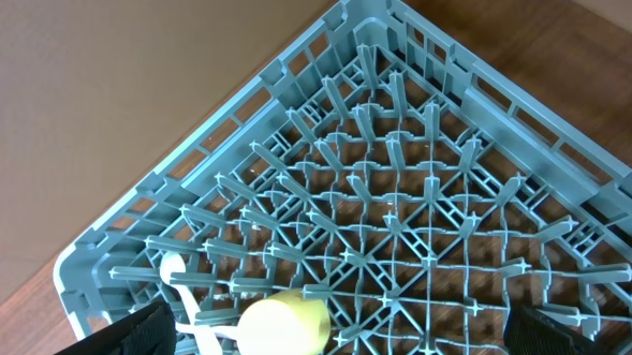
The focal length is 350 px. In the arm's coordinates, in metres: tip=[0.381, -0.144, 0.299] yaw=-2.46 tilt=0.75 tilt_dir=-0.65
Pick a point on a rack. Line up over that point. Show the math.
Rack: at (430, 215)
Where the gripper would land: (399, 305)
Error right in the image ≈ 0.036 m
Error up in the image ≈ 0.092 m
Image right, in the arm's axes = (cos(yaw), sin(yaw)) = (cos(-2.46), sin(-2.46)) = (-0.777, -0.630)
Image up, in the arm's axes = (-sin(yaw), cos(yaw)) = (0.630, -0.777)
Move = error right × image right + error up × image up = 0.036 × (-0.777, -0.630) + 0.092 × (0.630, -0.777) = (0.030, -0.094) m
New position = tip + move = (0.381, -0.144) + (0.030, -0.094) = (0.411, -0.238) m
Length of the move = √(0.030² + (-0.094)²) = 0.099 m
Already lined up (within 0.02 m)? 0.099 ≥ 0.02, so no
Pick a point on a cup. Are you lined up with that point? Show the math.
Cup: at (281, 329)
Where the gripper would land: (399, 305)
Error right in the image ≈ -0.095 m
Error up in the image ≈ -0.021 m
Image right, in the arm's axes = (cos(yaw), sin(yaw)) = (cos(-2.46), sin(-2.46)) = (-0.777, -0.630)
Image up, in the arm's axes = (-sin(yaw), cos(yaw)) = (0.630, -0.777)
Move = error right × image right + error up × image up = -0.095 × (-0.777, -0.630) + (-0.021) × (0.630, -0.777) = (0.061, 0.076) m
New position = tip + move = (0.381, -0.144) + (0.061, 0.076) = (0.442, -0.068) m
Length of the move = √(0.061² + 0.076²) = 0.097 m
Lined up (within 0.02 m)? 0.097 ≥ 0.02, so no
